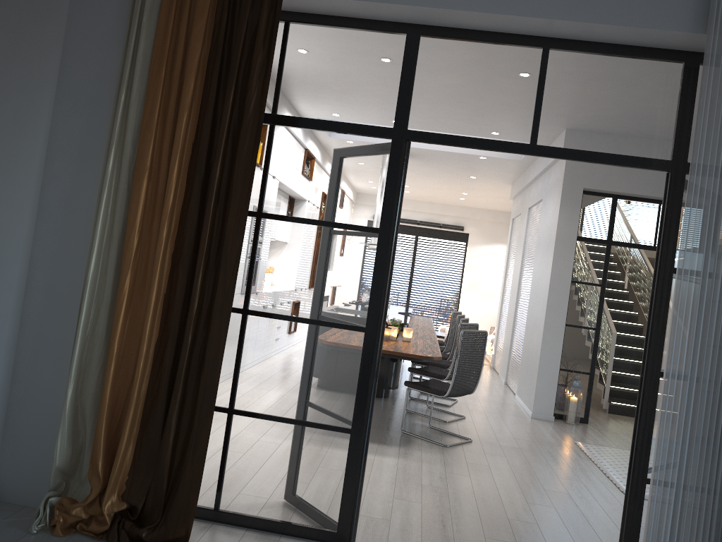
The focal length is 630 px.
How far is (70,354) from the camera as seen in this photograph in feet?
10.3

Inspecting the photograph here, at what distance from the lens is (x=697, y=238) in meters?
2.82

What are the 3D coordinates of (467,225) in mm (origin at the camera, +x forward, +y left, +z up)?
(15619, -2652, 727)

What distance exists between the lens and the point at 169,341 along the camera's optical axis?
2.97m

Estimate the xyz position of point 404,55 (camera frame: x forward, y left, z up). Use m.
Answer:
(3.24, -0.22, 1.03)

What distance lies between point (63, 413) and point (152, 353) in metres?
0.50

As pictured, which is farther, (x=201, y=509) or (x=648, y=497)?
(x=201, y=509)

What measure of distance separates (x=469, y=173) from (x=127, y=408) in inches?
349

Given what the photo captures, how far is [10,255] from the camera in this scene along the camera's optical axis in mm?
3025

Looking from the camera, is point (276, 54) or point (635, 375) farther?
point (635, 375)

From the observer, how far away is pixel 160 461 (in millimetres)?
2883

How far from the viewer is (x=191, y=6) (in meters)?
3.09

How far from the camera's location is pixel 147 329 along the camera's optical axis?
294 cm

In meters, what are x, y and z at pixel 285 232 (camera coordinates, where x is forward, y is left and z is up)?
(3.28, 0.39, 0.12)

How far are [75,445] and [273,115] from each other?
1.92 m

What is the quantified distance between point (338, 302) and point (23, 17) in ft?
6.55

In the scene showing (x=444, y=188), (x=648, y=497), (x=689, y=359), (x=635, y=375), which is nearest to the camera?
(x=689, y=359)

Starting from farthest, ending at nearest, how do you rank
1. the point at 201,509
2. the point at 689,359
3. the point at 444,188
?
the point at 444,188, the point at 201,509, the point at 689,359

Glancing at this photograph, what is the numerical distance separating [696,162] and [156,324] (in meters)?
2.62

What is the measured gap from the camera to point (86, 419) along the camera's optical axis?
3.03 meters

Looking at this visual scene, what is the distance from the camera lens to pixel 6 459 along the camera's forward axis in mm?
3144

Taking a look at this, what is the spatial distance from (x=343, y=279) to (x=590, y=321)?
4.99 meters
